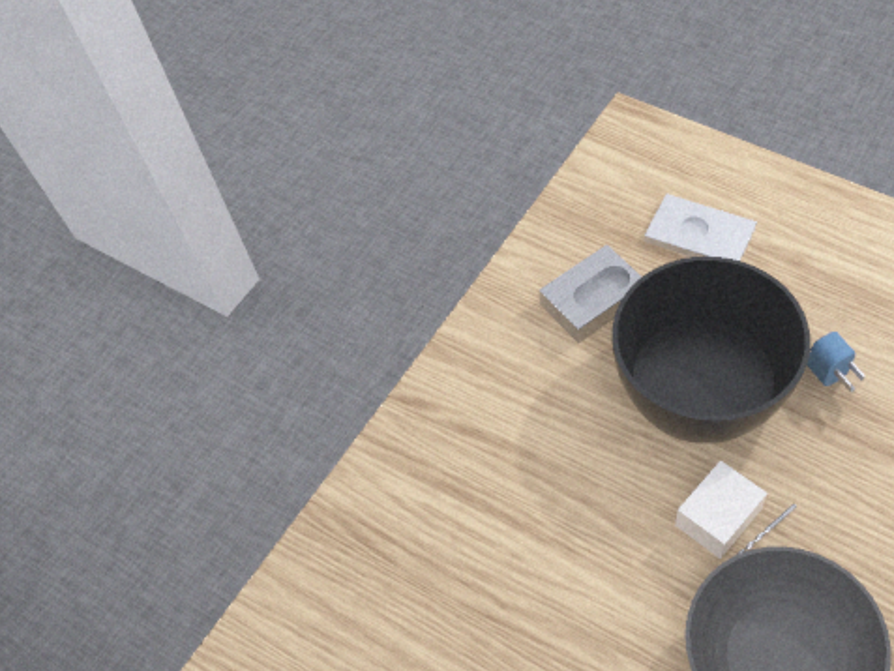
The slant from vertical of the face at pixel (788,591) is 50 deg.
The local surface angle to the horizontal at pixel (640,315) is 77 deg.
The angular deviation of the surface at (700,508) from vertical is 89 deg.
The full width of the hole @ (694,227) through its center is 0.02m.
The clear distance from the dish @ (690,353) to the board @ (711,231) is 0.05m.
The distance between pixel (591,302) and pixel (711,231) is 0.12m.
